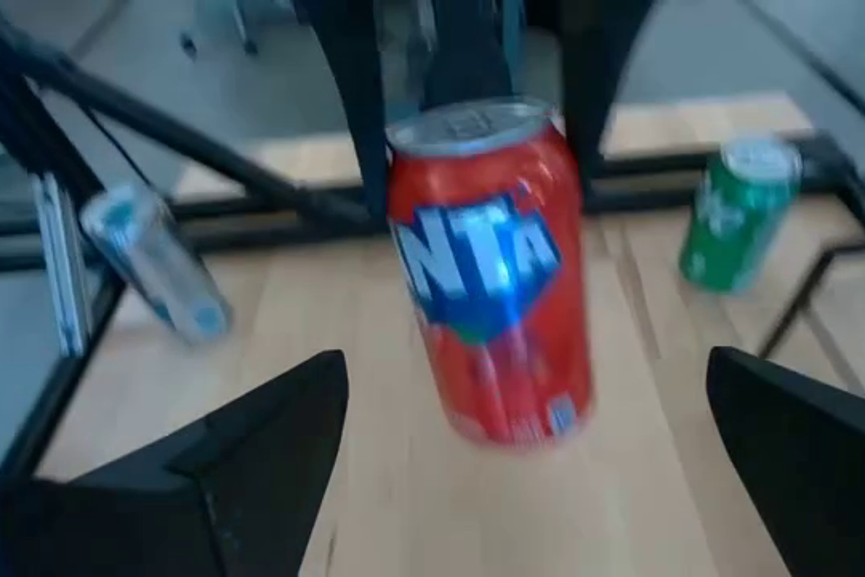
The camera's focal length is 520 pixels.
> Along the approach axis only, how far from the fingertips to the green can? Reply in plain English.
To be level with the green can, the gripper must still advance 27.3 cm.
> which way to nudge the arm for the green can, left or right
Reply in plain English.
Relative to the end effector, the green can falls on the right.
